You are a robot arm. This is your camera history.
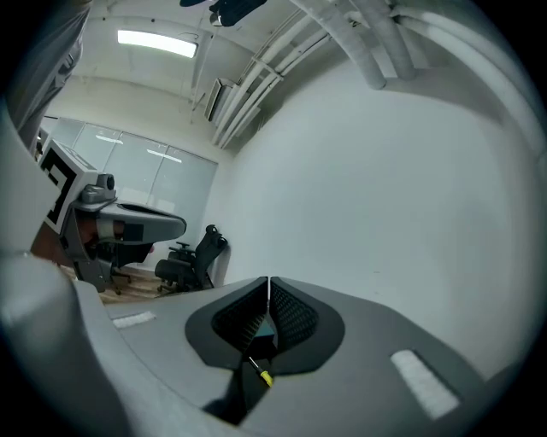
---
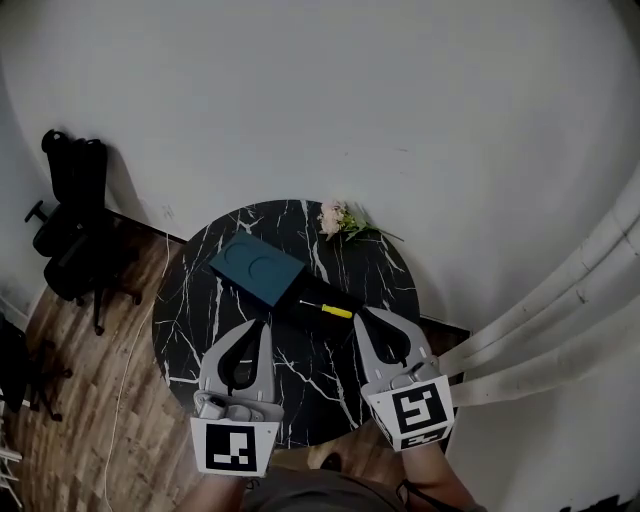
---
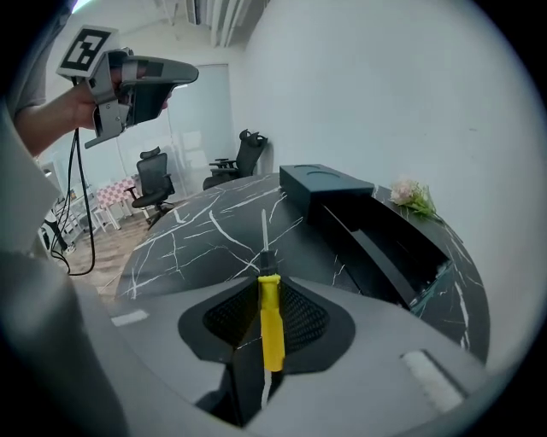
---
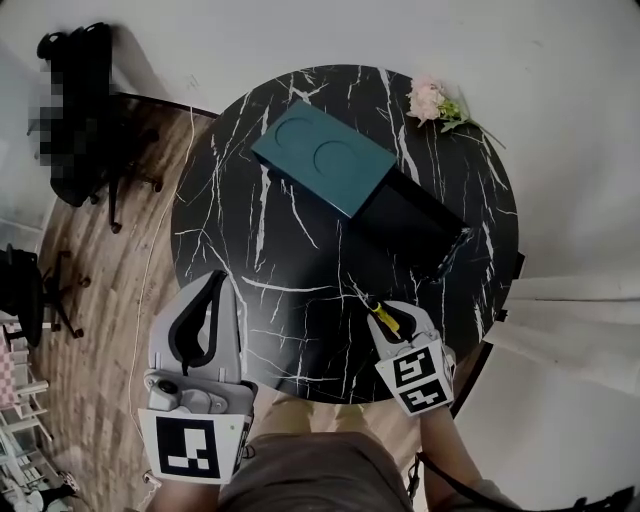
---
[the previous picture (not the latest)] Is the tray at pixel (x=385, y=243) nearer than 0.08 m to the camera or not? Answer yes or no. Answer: no
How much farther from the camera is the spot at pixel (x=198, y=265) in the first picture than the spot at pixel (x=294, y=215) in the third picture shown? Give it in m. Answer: 1.21 m
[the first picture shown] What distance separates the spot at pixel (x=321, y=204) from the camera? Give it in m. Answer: approximately 0.65 m
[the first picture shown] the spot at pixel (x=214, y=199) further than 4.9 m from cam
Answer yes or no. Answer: no
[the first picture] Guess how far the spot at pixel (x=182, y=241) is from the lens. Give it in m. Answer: approximately 2.03 m
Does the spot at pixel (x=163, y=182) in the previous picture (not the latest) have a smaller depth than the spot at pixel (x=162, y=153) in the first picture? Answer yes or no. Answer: yes
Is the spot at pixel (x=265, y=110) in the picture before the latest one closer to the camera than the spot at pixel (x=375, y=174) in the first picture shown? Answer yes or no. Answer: no
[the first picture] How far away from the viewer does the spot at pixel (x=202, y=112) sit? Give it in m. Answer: approximately 2.07 m
